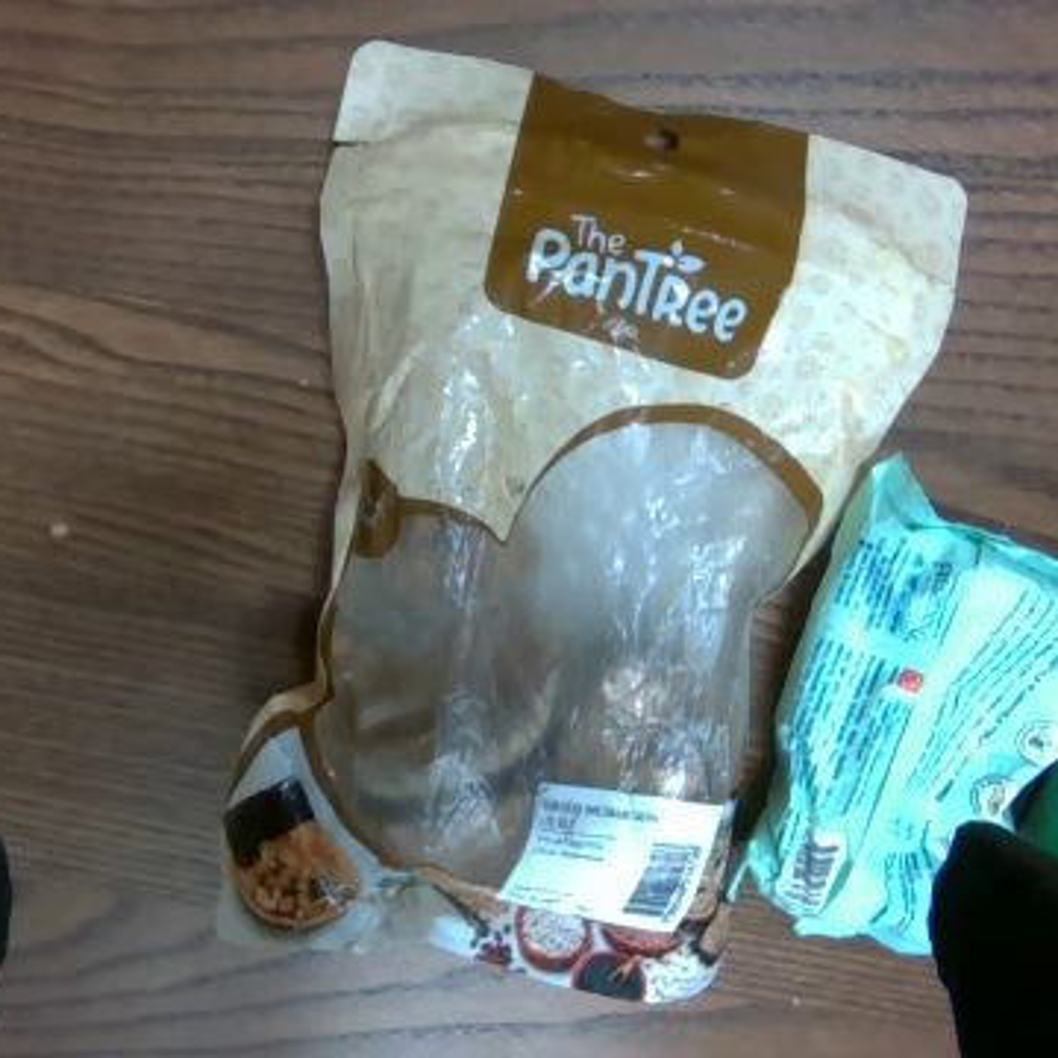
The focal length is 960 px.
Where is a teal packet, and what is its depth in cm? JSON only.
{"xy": [971, 642], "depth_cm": 22.5}
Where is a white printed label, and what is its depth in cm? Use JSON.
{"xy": [612, 862], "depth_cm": 23.0}
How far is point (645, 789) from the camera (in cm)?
22.9
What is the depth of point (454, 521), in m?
0.214
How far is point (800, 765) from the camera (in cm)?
23.7
